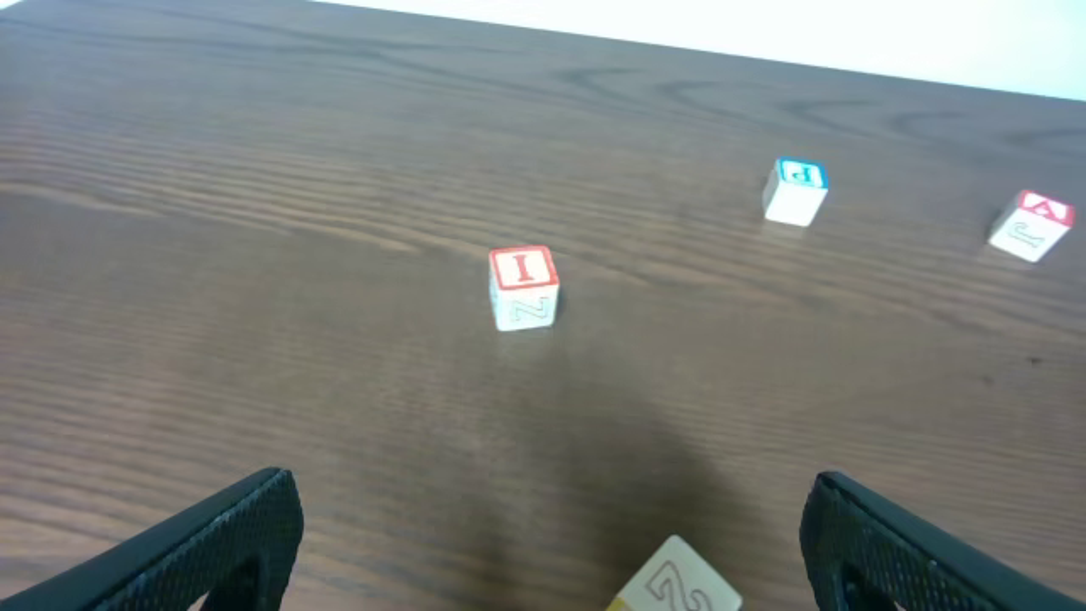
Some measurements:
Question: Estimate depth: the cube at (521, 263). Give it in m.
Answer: Roughly 0.28 m.

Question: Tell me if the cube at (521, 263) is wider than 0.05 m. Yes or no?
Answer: No

